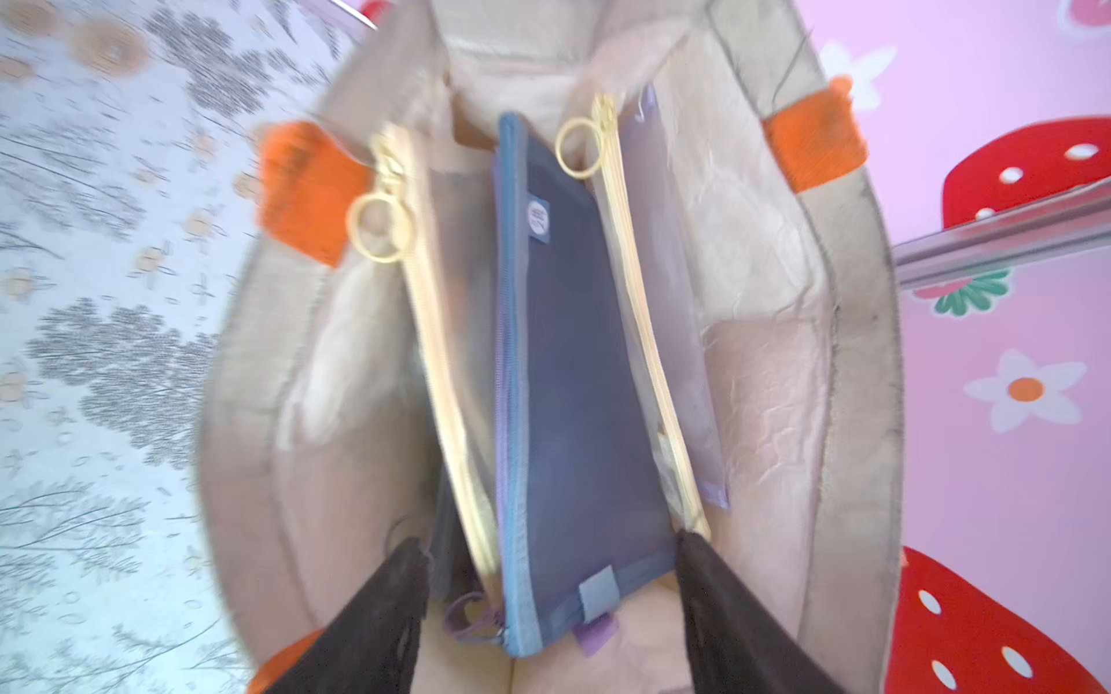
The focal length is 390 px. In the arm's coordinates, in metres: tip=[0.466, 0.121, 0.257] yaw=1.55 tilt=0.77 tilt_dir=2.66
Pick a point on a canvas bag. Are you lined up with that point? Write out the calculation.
Canvas bag: at (751, 360)
Where the gripper would land, going straight down: (473, 502)
Error right in the image ≈ 0.166 m
Error up in the image ≈ 0.070 m
Image right, in the arm's axes = (cos(yaw), sin(yaw)) = (cos(1.55), sin(1.55)) = (0.021, 1.000)
Image up, in the arm's axes = (-sin(yaw), cos(yaw)) = (-1.000, 0.021)
Move = error right · image right + error up · image up = 0.166 · (0.021, 1.000) + 0.070 · (-1.000, 0.021) = (-0.067, 0.167) m
Goal = tip + move = (0.466, 0.121) + (-0.067, 0.167) = (0.399, 0.288) m
Length of the move = √((-0.067)² + 0.167²) = 0.180 m
Lined up (within 0.02 m)? 0.180 ≥ 0.02, so no
